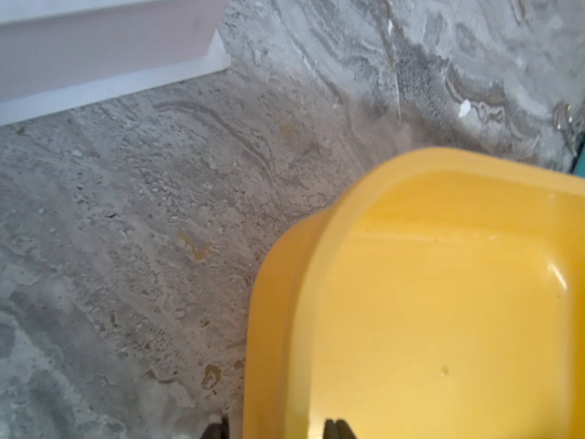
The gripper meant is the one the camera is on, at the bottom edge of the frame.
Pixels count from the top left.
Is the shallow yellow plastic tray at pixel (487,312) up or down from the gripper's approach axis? down
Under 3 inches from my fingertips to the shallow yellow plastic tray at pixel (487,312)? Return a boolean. false
